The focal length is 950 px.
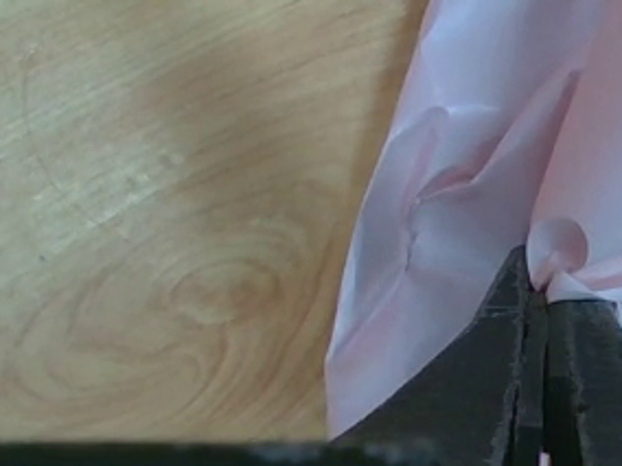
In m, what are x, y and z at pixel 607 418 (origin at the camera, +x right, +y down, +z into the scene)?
(0.026, 0.016, 0.080)

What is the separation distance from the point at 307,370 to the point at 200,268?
0.077 feet

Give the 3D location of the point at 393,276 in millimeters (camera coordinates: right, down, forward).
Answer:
(13, 7, 150)

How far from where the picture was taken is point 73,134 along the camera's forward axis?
145 millimetres

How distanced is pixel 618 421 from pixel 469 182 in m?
0.069

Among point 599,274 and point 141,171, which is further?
point 141,171

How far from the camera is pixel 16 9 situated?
140mm

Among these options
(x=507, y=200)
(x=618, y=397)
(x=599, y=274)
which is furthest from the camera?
(x=507, y=200)

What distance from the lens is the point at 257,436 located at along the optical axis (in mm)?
159

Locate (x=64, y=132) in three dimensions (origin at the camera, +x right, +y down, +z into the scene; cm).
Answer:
(-3.3, -1.4, 14.5)

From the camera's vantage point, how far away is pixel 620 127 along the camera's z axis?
0.119 metres

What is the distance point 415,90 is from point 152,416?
0.209 ft

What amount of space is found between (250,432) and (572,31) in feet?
0.264

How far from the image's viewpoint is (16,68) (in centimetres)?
14.2

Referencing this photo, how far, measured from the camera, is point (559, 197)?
122mm

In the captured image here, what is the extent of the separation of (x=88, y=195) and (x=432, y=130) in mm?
50

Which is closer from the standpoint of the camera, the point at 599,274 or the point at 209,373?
the point at 599,274

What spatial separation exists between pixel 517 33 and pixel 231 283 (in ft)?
0.189

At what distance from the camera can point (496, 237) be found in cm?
14.3

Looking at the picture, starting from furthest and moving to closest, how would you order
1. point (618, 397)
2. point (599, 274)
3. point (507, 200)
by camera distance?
point (507, 200) > point (599, 274) > point (618, 397)

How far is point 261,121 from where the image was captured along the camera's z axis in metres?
0.146

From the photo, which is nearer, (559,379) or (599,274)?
(559,379)

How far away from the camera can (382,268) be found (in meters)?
0.151
